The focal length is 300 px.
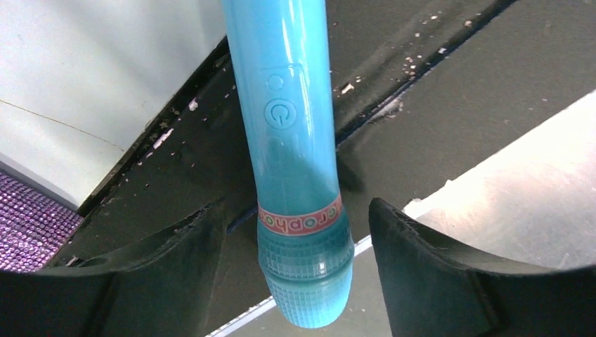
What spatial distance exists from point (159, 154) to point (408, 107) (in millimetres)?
120

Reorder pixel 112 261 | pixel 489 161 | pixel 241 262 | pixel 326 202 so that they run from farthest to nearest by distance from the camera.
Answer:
1. pixel 241 262
2. pixel 489 161
3. pixel 326 202
4. pixel 112 261

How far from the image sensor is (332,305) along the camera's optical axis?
0.139m

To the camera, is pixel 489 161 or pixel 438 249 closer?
pixel 438 249

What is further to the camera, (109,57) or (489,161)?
(489,161)

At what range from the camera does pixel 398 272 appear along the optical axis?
0.106 meters

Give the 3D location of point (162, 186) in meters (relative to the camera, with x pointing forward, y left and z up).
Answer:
(0.157, 0.072, -0.009)

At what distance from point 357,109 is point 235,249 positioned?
0.355 ft

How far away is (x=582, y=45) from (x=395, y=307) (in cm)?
12.9

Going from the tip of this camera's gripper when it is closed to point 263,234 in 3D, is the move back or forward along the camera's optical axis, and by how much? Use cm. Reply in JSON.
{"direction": "back", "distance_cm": 1.8}

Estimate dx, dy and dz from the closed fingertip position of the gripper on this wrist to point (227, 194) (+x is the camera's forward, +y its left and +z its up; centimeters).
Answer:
(1.1, 3.7, 0.5)

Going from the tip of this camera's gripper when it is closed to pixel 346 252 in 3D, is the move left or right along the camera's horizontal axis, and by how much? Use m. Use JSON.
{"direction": "right", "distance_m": 0.022}

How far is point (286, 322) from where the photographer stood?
0.728 feet

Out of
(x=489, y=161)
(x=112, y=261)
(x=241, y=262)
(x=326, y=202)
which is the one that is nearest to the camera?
(x=112, y=261)

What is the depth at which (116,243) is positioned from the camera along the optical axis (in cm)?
17.8

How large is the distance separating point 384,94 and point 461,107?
35 millimetres

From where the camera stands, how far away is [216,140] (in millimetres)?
144

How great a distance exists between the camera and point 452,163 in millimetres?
152

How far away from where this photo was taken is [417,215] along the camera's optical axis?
0.557 ft

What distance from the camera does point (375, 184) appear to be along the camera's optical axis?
15.8 centimetres

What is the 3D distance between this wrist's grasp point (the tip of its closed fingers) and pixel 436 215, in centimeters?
8.2

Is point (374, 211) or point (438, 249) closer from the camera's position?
point (438, 249)

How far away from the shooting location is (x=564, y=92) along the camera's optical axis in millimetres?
132

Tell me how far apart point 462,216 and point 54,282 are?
7.13 inches

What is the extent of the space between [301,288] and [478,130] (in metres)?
0.109

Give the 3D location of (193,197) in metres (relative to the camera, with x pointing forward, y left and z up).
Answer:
(0.161, 0.057, -0.015)

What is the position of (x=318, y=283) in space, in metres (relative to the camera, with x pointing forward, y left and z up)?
(0.130, -0.008, -0.049)
